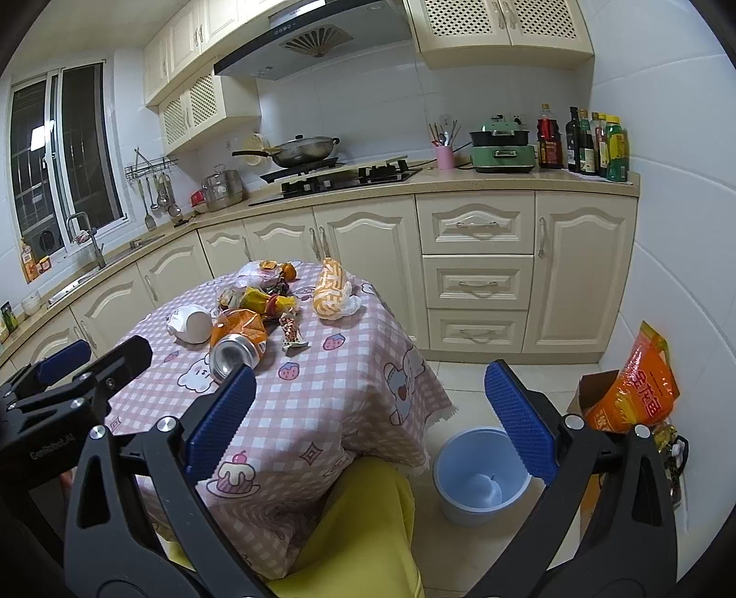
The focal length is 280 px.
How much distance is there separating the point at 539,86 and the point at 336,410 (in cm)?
153.6

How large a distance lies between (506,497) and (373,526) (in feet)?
1.87

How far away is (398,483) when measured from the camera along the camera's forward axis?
1.222ft

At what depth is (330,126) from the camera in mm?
1416

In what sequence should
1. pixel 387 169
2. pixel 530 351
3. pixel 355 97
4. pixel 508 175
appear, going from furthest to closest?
pixel 355 97
pixel 387 169
pixel 530 351
pixel 508 175

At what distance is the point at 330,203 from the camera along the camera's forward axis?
1.03 metres

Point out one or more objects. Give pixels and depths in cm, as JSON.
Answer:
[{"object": "yellow-and-white wrapper", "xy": [332, 288], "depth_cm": 39.2}, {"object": "empty blue bin", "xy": [481, 474], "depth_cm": 68.7}, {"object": "crushed orange can", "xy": [237, 345], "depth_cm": 29.7}, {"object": "crumpled white paper cup", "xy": [191, 324], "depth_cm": 36.5}, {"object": "cardboard box", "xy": [594, 389], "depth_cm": 72.0}]

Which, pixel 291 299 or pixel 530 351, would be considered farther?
pixel 530 351

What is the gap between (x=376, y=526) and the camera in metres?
0.27

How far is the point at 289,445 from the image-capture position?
0.22m

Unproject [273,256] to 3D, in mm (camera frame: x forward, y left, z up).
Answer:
(1249, 443, 122)

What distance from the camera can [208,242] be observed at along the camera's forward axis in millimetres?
1373

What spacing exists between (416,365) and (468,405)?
0.74 meters

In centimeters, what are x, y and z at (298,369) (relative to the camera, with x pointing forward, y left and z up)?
(30.4, 8.1, -9.8)

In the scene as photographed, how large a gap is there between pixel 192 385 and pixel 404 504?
35.6 centimetres

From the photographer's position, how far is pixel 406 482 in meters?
0.39

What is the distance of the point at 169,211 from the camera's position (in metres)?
1.63

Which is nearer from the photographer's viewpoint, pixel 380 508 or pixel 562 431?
pixel 562 431
